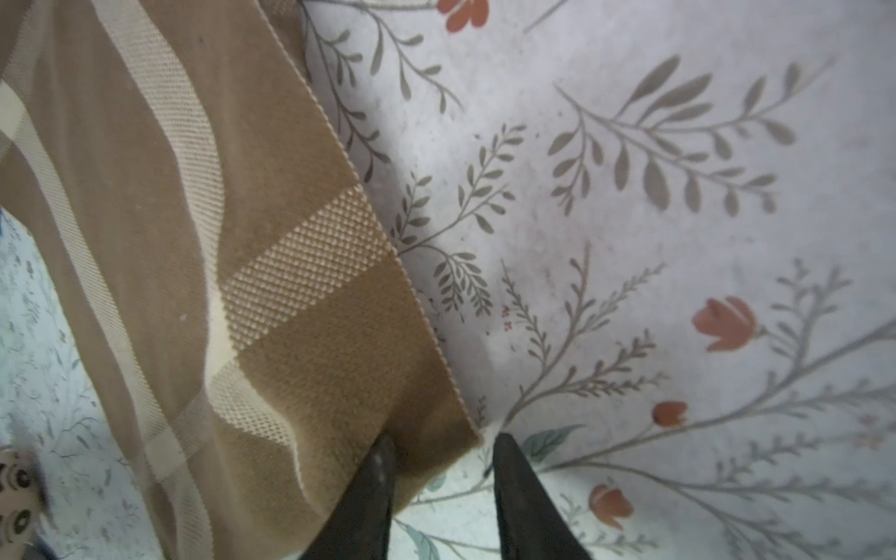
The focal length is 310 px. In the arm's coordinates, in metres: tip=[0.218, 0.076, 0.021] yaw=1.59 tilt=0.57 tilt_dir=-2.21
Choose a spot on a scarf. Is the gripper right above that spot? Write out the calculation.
Scarf: at (290, 338)
Where the gripper would land: (457, 438)
Error right in the image ≈ -0.049 m
Error up in the image ≈ 0.031 m
Image right, in the arm's axes = (cos(yaw), sin(yaw)) = (cos(1.59), sin(1.59)) = (-0.019, 1.000)
Image up, in the arm's axes = (-sin(yaw), cos(yaw)) = (-1.000, -0.019)
Move = error right * image right + error up * image up = -0.049 * (-0.019, 1.000) + 0.031 * (-1.000, -0.019) = (-0.030, -0.050) m
New position = tip + move = (0.218, 0.076) + (-0.030, -0.050) = (0.188, 0.026) m
Distance to move = sqrt((-0.030)^2 + (-0.050)^2) = 0.058 m
Lined up (within 0.02 m)? 0.058 >= 0.02, so no
